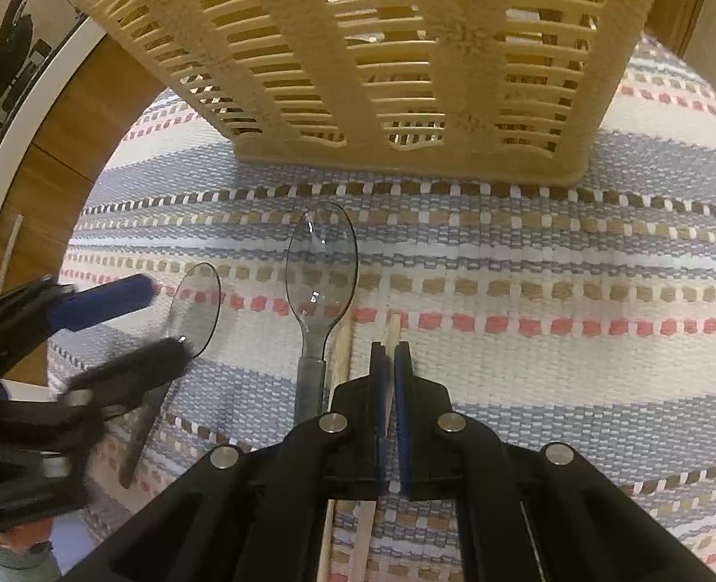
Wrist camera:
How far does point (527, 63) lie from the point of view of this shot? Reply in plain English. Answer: Maybe 7.2cm.
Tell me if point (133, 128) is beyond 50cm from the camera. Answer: No
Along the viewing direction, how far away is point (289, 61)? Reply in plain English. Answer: I'd say 9.1cm.
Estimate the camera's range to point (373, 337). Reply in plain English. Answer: That's 13.6cm.
